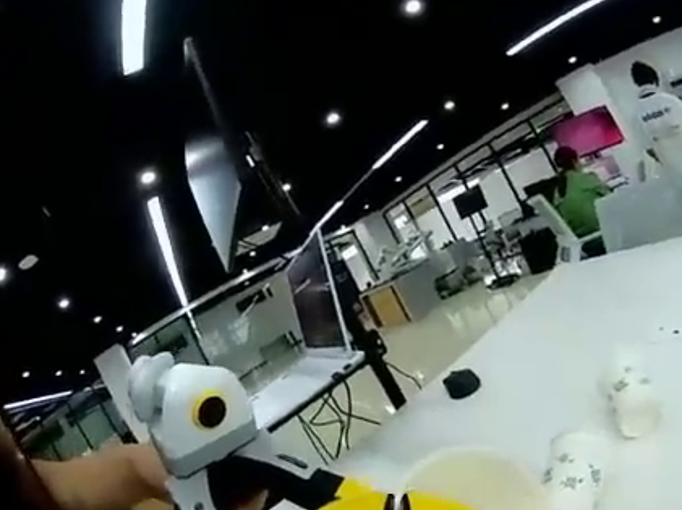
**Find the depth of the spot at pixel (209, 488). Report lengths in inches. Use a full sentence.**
Looking through the camera, the spot at pixel (209, 488) is about 7.2 in away.

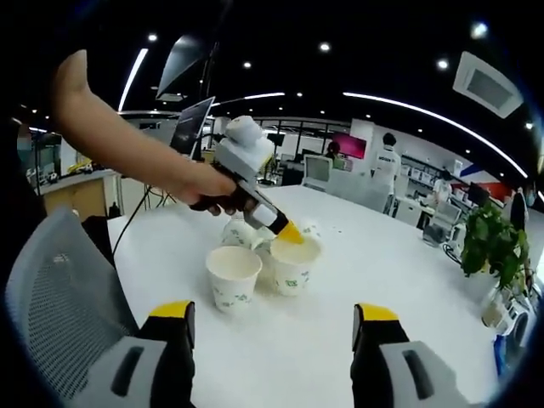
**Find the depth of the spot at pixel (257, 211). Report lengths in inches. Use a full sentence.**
Looking through the camera, the spot at pixel (257, 211) is about 9.0 in away.

